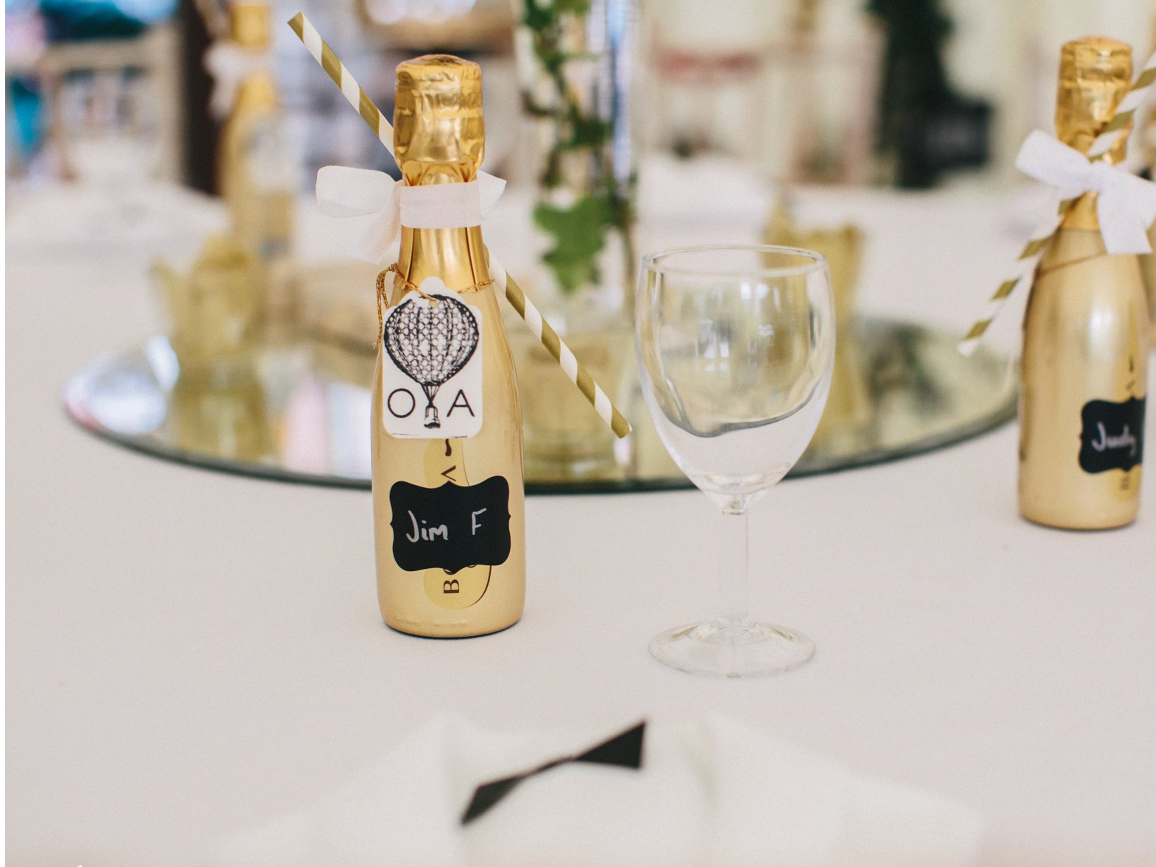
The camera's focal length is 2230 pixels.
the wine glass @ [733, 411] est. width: 5.5 cm
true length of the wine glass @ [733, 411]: 14.1 cm
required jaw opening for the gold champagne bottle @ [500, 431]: 4.9 cm
